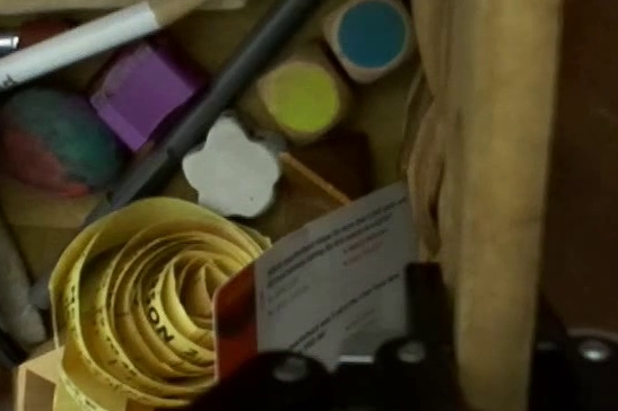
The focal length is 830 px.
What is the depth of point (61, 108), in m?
0.229
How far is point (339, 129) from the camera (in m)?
0.237
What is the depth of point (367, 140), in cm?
23.9
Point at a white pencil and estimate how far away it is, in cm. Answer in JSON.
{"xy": [138, 20], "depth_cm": 21.7}
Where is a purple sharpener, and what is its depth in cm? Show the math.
Position in the image: (154, 82)
Endpoints: (107, 125), (177, 52)
Apparent size = √((177 - 107)² + (125 - 52)²) = 101 px
Real size ≈ 2.8 cm
Distance = focal length · real size / apparent size = 830 · 2.8 / 101 = 23.0 cm
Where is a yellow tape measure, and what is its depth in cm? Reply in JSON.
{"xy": [144, 269], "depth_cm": 21.7}
